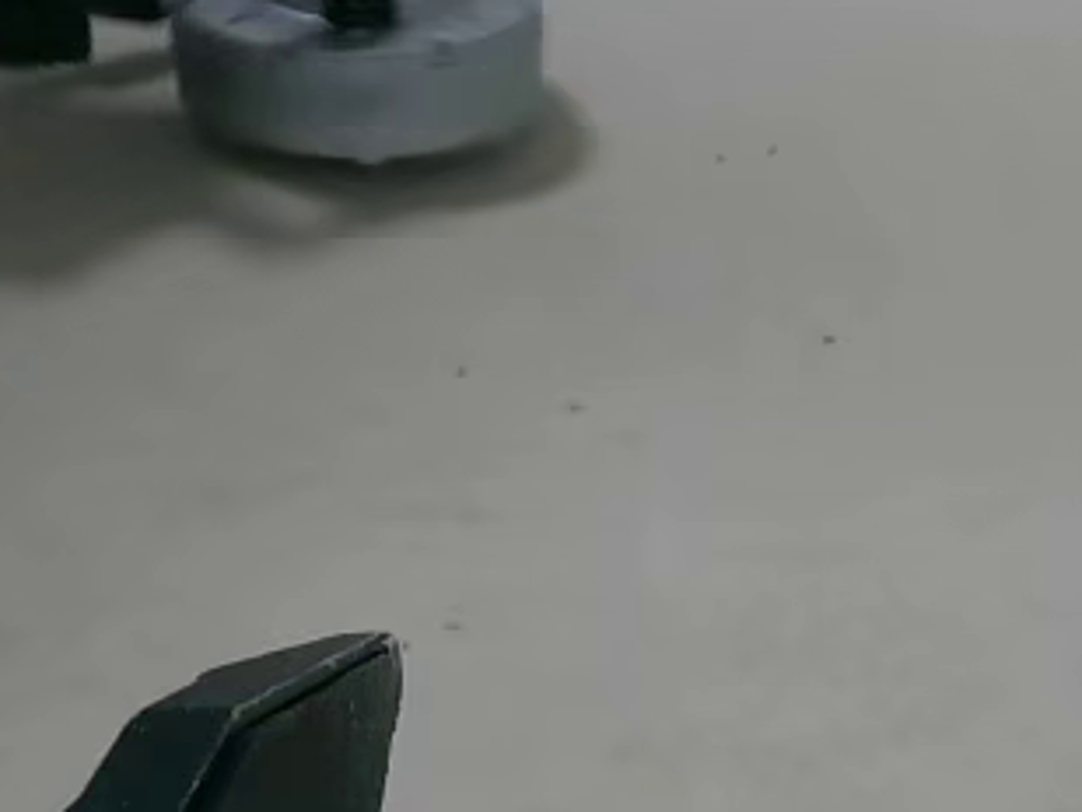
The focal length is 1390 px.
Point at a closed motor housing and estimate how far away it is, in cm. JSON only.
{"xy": [355, 47], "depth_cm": 29.9}
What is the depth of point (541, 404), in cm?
26.0
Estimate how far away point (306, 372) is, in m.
0.260
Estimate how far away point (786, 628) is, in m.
0.225
